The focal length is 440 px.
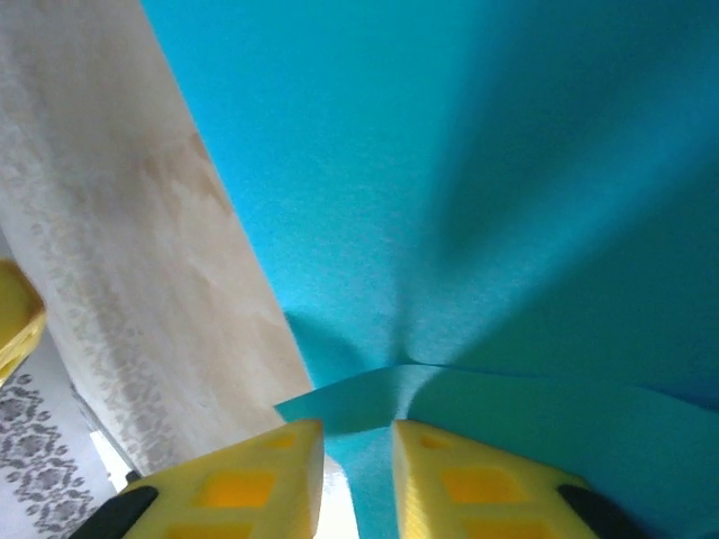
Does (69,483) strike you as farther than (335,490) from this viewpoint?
Yes

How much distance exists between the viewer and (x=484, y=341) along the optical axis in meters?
0.067

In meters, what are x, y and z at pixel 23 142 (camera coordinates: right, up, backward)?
(-0.188, 0.074, -0.244)

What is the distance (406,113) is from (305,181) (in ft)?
0.091

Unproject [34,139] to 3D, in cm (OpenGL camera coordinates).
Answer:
(-16.7, 6.9, -22.5)

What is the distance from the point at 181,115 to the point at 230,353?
2.93 inches

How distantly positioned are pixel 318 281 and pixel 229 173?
0.033 meters

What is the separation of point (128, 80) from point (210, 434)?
0.483ft

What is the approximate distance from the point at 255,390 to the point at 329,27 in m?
0.110

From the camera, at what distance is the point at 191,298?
151 mm

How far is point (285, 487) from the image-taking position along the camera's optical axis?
64mm

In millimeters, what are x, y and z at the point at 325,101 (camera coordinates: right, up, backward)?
(-6, 29, -73)

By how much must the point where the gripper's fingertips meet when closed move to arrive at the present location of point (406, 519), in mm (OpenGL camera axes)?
(7, -6, 19)

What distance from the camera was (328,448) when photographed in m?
0.102

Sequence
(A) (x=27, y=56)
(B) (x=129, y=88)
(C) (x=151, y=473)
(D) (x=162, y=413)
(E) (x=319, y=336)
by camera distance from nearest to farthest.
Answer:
(E) (x=319, y=336) → (B) (x=129, y=88) → (A) (x=27, y=56) → (D) (x=162, y=413) → (C) (x=151, y=473)

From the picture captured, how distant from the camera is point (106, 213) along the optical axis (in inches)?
7.26

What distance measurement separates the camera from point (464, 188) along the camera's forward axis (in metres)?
0.061

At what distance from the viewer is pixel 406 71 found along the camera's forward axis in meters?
0.061

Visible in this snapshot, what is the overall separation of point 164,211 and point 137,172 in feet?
0.056

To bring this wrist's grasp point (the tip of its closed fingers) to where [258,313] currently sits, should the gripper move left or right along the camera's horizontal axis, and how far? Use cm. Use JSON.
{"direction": "left", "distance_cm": 2.8}

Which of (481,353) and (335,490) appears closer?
(481,353)

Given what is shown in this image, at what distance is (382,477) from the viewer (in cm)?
9.9

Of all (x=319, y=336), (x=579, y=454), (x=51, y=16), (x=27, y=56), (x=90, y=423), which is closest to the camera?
(x=579, y=454)

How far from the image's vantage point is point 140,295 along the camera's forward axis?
0.194 meters

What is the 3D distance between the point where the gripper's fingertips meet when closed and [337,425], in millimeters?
7

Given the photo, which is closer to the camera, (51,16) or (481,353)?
(481,353)

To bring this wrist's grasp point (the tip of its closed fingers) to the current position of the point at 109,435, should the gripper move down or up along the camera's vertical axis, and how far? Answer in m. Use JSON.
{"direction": "down", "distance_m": 0.144}
